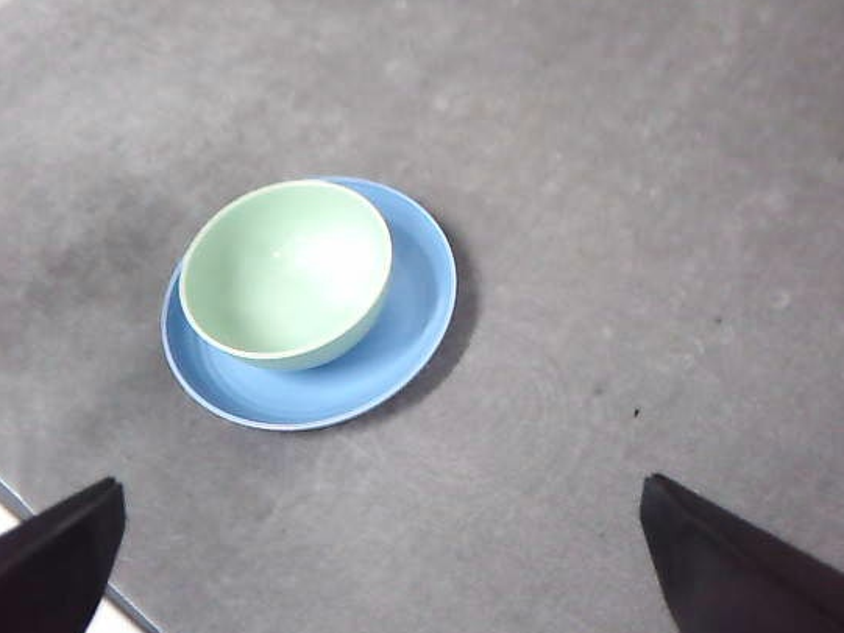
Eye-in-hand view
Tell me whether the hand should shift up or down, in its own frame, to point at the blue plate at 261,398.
down
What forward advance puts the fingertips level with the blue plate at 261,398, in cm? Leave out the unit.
30.0
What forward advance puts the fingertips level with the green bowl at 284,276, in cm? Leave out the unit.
36.1
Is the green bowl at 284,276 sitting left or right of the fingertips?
left
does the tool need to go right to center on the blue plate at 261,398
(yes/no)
no
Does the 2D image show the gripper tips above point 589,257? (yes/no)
no
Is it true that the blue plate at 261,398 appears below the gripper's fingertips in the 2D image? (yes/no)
no
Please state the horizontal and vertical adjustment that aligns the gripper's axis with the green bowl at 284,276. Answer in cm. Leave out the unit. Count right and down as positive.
[-6.7, 6.9]
